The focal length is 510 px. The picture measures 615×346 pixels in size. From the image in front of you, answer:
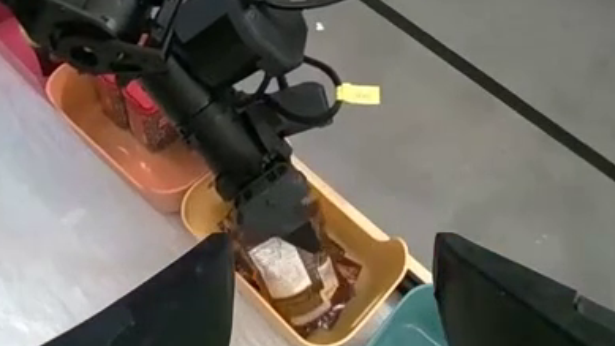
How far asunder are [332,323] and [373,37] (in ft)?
5.516

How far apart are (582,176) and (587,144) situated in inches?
6.03

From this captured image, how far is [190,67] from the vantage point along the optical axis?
35.4 cm

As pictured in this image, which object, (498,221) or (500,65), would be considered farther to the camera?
(500,65)

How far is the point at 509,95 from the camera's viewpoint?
1.982 metres

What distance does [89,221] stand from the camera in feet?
1.800

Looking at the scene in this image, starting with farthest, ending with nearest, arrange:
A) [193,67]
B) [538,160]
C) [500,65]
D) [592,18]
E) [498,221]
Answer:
[592,18] > [500,65] > [538,160] > [498,221] > [193,67]

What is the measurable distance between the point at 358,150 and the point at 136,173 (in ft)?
3.964

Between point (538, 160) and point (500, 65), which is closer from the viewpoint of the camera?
point (538, 160)

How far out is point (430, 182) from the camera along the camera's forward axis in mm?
1712

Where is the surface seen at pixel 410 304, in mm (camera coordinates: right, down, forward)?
(99, 126, 501)

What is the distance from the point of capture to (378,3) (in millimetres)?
2142

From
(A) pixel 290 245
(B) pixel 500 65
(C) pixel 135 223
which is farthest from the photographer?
(B) pixel 500 65

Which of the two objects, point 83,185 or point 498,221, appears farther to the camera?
point 498,221

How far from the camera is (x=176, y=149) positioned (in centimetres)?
60.6

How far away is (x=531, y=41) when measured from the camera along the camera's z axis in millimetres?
2168

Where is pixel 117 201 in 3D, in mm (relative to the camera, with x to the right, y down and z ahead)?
(-212, 32, 566)

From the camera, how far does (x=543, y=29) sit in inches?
87.49

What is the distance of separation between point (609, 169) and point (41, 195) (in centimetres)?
189.9

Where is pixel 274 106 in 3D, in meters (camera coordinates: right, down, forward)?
(-0.027, -0.053, 0.412)

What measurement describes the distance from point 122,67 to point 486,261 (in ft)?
1.019

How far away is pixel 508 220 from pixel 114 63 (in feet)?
5.135

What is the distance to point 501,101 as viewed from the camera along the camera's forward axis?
1.954 m
